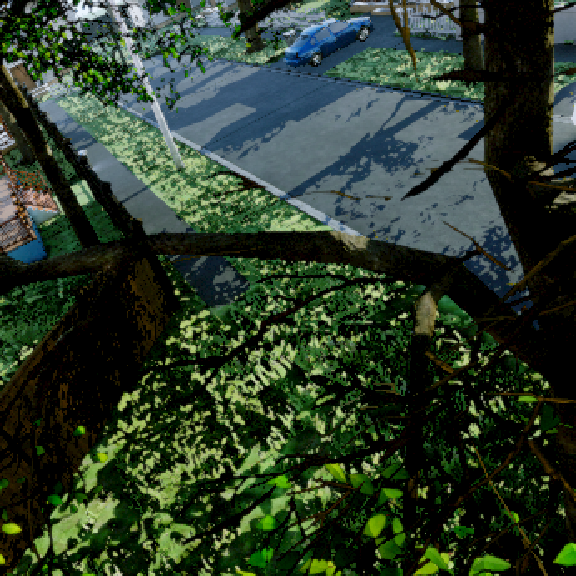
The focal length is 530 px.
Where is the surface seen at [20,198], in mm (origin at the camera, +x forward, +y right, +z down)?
(21411, -11214, -3706)

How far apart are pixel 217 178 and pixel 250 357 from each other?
33.4ft

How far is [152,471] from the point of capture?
30.4 ft

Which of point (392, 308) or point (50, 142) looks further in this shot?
point (50, 142)

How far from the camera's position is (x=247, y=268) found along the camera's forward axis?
46.3ft

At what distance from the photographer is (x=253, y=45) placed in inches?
1286

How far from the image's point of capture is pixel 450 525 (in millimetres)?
7386

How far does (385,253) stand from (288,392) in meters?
6.51

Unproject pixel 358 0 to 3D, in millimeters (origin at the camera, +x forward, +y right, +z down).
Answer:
(31994, 3741, -16060)

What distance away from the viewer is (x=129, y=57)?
4587cm

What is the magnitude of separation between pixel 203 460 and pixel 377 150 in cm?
1209

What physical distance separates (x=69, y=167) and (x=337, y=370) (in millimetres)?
20812

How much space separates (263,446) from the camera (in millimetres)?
9151

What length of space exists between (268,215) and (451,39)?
13.3m

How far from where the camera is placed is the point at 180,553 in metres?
7.71

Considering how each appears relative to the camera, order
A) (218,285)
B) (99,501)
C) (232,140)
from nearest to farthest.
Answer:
(99,501) < (218,285) < (232,140)

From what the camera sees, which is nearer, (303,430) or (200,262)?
(303,430)

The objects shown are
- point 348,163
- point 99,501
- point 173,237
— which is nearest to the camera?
point 173,237

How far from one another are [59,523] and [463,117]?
16136 mm

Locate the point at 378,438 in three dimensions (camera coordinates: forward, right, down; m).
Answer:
(8.84, 1.45, 2.50)

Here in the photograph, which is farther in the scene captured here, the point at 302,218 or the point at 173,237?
the point at 302,218

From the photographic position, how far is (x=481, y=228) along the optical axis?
1290cm

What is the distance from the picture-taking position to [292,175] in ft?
59.3
